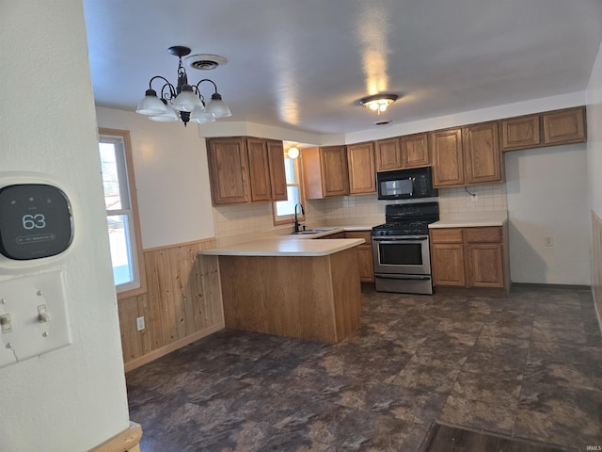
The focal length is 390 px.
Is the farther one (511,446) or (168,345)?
(168,345)

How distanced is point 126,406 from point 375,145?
5.25 metres

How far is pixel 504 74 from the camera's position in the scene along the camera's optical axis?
3.33 meters

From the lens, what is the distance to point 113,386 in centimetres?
63

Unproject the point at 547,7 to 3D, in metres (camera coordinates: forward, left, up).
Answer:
(2.11, -1.33, 1.18)

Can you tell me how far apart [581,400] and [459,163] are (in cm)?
317

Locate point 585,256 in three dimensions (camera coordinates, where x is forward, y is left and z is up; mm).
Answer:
(4590, -3340, -359)

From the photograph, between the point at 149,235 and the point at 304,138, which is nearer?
the point at 149,235

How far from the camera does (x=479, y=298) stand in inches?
182

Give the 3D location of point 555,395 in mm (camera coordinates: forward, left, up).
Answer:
(2422, -1576, -1046)

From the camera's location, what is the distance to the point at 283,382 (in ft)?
9.52

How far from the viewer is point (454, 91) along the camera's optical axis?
3.77 m

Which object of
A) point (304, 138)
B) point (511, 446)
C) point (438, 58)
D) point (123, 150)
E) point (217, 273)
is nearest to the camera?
point (511, 446)

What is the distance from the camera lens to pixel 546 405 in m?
2.32

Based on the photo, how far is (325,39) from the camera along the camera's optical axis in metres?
2.29

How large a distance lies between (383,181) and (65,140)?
17.0 ft

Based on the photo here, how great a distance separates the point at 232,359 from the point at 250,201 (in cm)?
177

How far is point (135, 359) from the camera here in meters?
3.43

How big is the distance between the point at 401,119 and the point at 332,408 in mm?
3704

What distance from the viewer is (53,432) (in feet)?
1.79

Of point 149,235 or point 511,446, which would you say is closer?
point 511,446

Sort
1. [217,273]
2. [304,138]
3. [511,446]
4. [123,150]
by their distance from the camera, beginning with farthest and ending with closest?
1. [304,138]
2. [217,273]
3. [123,150]
4. [511,446]

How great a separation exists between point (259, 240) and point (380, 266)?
170cm
